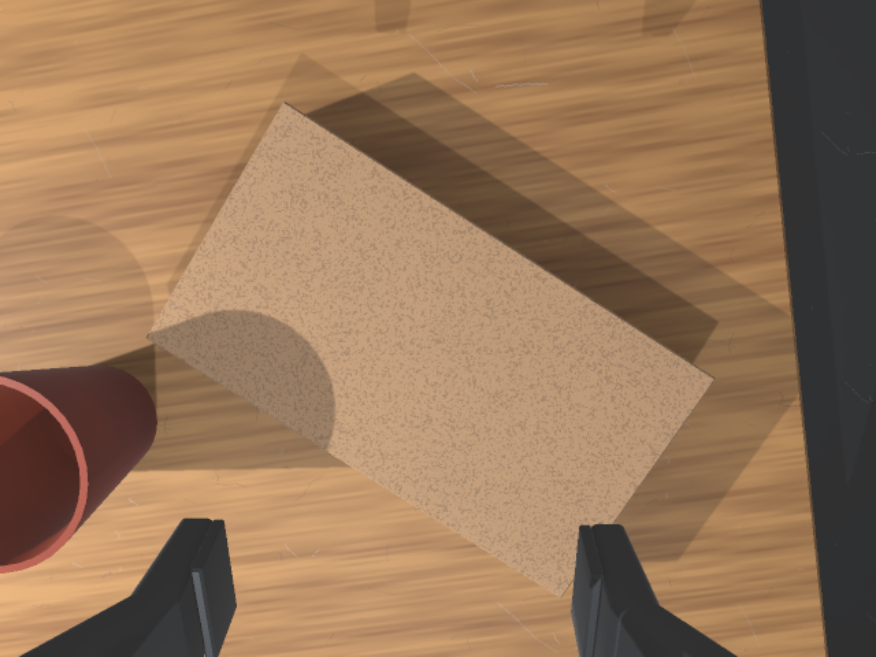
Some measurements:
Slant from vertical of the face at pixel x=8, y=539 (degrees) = 8°
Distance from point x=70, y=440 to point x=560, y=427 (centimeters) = 19.7 cm
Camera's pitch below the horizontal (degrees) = 83°
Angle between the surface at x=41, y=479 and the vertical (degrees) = 8°
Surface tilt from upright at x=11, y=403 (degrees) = 8°
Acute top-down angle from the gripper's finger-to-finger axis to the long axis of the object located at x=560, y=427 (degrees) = 32°
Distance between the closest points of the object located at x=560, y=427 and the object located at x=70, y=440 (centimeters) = 2.8 cm
